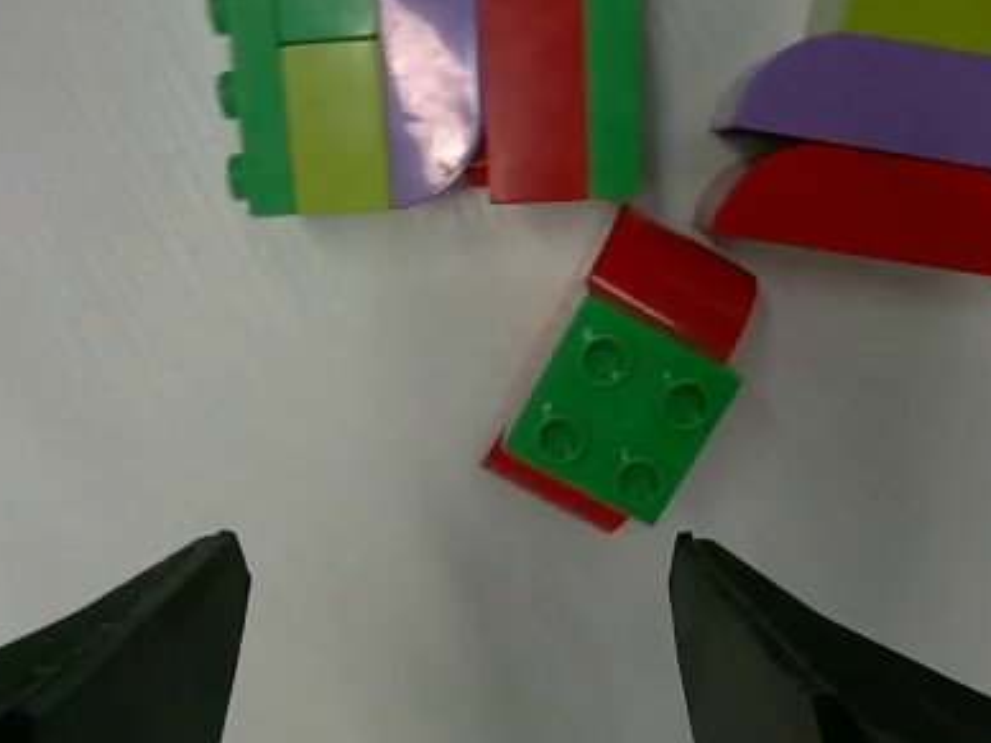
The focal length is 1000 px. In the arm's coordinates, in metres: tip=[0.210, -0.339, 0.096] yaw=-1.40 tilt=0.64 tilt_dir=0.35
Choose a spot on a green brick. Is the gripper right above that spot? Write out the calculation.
Green brick: pixel (616, 409)
Spot straight below the gripper: (505, 456)
Error right in the image ≈ 0.023 m
Error up in the image ≈ 0.017 m
Image right, in the arm's axes = (cos(yaw), sin(yaw)) = (cos(-1.40), sin(-1.40)) = (0.170, -0.985)
Image up, in the arm's axes = (-sin(yaw), cos(yaw)) = (0.985, 0.170)
Move = error right * image right + error up * image up = 0.023 * (0.170, -0.985) + 0.017 * (0.985, 0.170) = (0.021, -0.020) m
New position = tip + move = (0.210, -0.339) + (0.021, -0.020) = (0.231, -0.359) m
Length of the move = sqrt(0.021^2 + (-0.020)^2) = 0.029 m
Lined up (within 0.02 m)? 0.029 >= 0.02, so no
